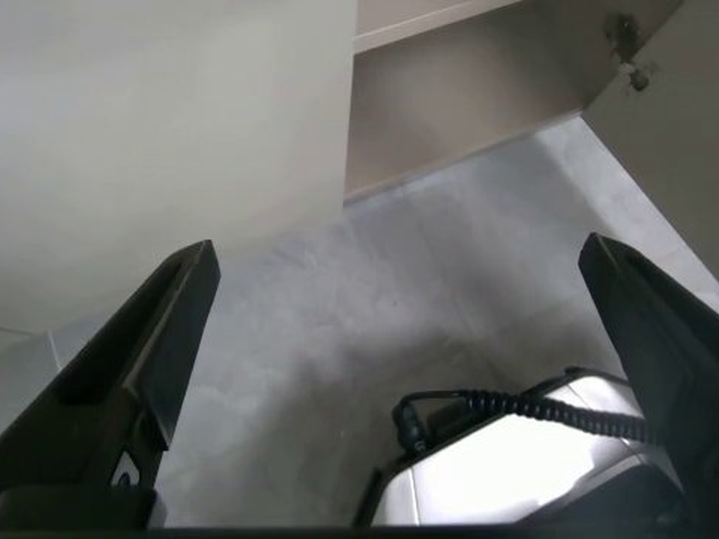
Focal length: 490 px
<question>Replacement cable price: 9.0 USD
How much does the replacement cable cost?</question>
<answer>9.0 USD</answer>
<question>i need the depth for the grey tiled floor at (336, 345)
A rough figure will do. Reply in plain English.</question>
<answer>The photo places the grey tiled floor at (336, 345) at a depth of 27 inches.</answer>
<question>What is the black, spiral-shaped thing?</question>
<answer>It is a coiled cable.</answer>
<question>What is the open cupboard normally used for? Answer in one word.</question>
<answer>Storage</answer>
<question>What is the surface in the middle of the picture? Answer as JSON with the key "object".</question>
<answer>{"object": "tiled floor"}</answer>
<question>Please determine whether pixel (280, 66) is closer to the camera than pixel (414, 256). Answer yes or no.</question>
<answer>yes</answer>
